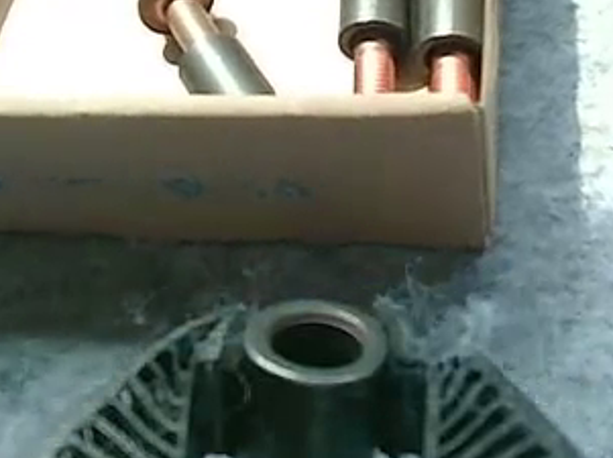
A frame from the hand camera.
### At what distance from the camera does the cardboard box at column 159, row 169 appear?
About 7.4 inches

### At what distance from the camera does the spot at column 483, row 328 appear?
About 7.5 inches

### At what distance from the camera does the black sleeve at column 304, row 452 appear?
About 4.5 inches

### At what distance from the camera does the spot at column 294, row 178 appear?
About 7.2 inches

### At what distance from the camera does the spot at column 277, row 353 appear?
About 4.8 inches

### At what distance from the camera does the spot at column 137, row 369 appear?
About 4.4 inches

